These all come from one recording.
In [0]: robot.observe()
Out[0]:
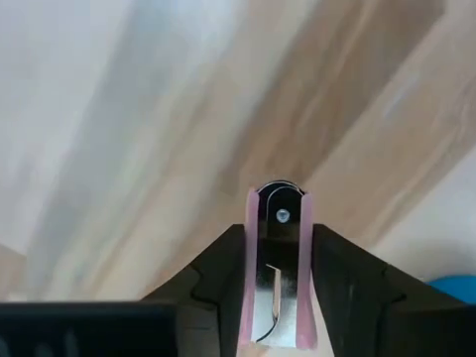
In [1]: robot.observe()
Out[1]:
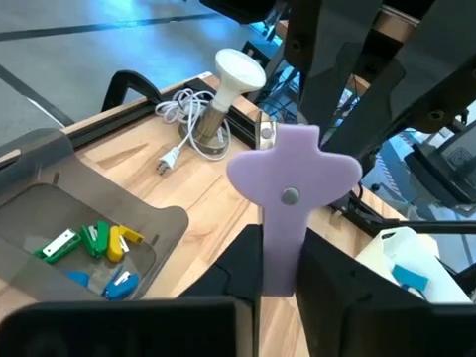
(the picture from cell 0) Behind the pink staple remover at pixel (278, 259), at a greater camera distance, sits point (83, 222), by 0.048 m.
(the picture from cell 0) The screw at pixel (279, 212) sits 0.101 m from the camera.
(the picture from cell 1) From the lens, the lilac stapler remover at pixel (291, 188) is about 0.086 m away.
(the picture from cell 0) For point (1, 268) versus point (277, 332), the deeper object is point (1, 268).
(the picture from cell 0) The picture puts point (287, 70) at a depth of 0.113 m.
